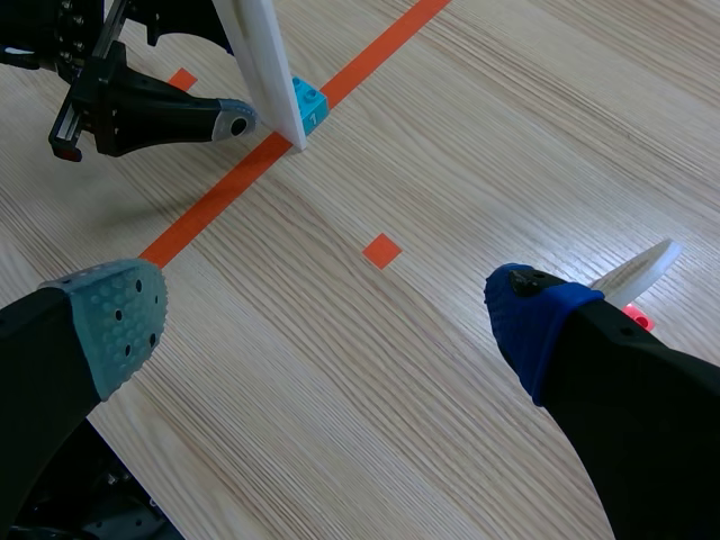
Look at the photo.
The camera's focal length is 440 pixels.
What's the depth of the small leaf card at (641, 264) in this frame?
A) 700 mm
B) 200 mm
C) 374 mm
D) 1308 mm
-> B)
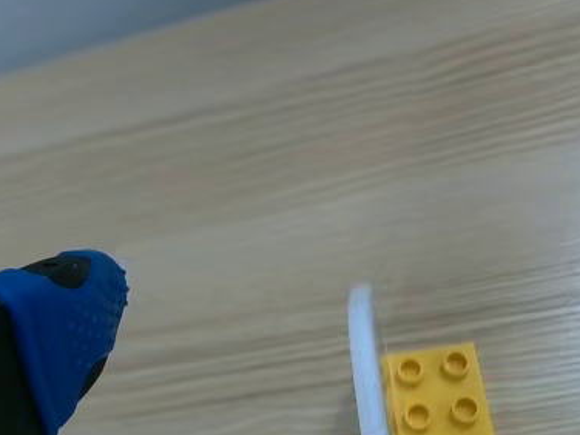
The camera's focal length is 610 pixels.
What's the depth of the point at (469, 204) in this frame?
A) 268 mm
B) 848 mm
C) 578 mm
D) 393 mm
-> A)
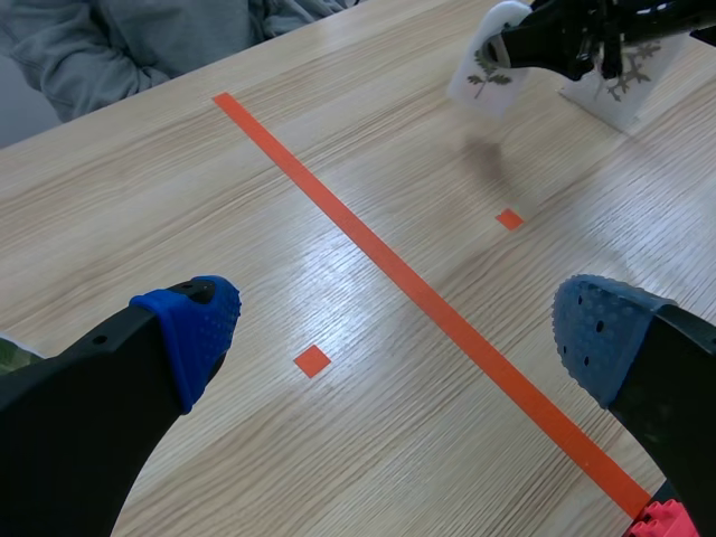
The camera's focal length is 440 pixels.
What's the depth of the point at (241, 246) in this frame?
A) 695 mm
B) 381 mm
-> B)
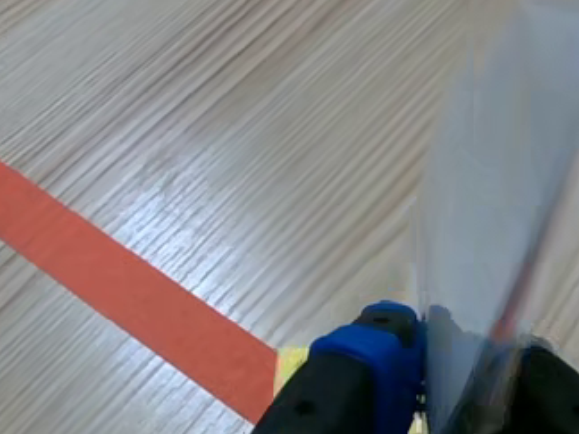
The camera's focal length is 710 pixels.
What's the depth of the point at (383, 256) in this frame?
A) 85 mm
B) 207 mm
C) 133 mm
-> B)
